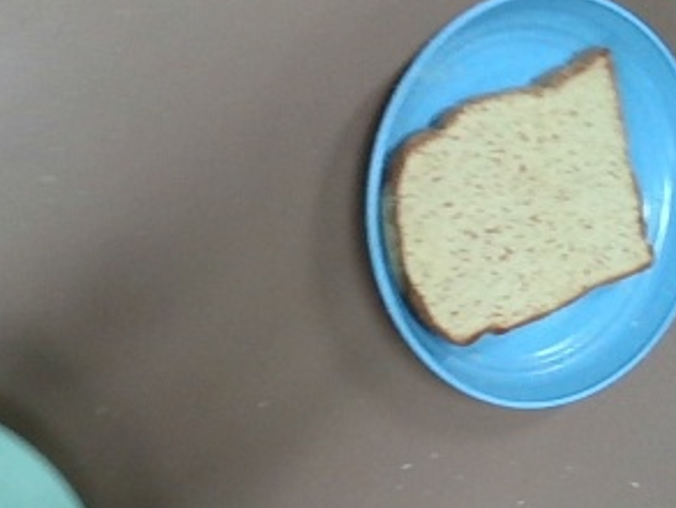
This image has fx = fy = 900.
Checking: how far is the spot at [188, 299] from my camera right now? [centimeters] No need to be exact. 39cm
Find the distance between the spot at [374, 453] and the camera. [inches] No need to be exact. 17in
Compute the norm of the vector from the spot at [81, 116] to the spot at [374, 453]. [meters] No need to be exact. 0.21m
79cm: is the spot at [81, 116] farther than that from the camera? no
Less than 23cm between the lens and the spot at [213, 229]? no
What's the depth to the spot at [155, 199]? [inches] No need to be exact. 15in
